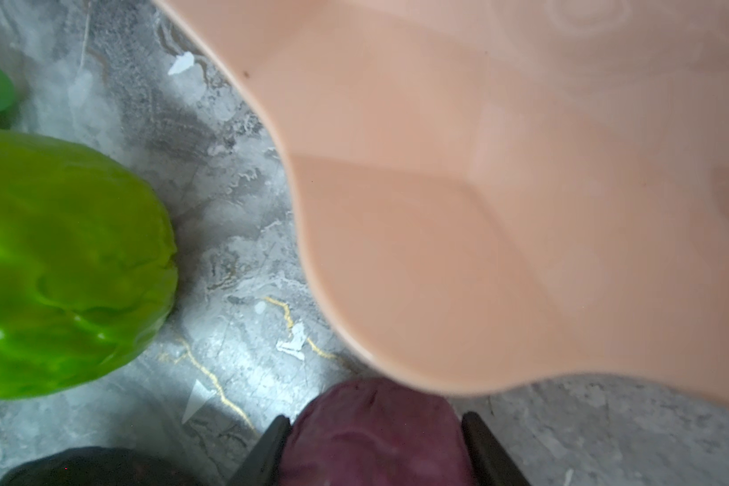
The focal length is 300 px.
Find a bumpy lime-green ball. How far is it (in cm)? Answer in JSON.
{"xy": [70, 244], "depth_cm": 8.0}
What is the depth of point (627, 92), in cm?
9.6
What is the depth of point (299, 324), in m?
0.118
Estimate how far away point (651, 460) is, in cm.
10.1
